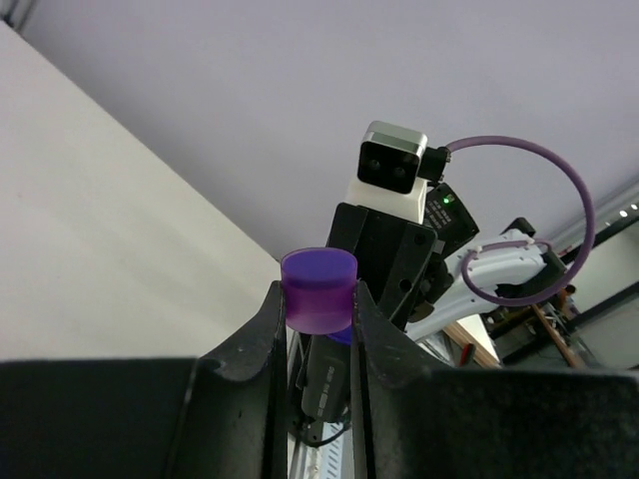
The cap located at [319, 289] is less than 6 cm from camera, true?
no
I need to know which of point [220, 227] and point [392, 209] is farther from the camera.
point [220, 227]
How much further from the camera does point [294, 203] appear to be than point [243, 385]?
76.0 cm
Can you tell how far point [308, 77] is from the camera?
70.8 cm
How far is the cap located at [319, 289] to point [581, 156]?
79.3 cm
